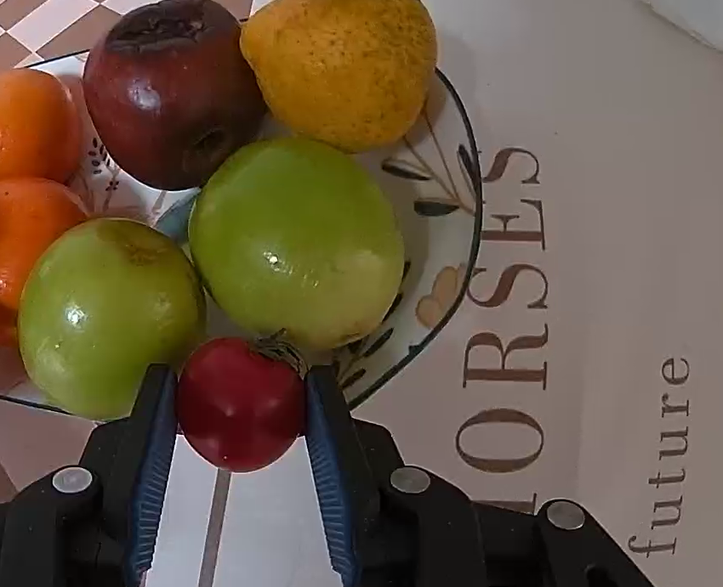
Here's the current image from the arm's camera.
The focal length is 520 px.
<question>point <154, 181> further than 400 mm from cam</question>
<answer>No</answer>
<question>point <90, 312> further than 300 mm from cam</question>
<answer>No</answer>
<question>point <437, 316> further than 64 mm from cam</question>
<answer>Yes</answer>
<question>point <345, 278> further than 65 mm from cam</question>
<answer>Yes</answer>
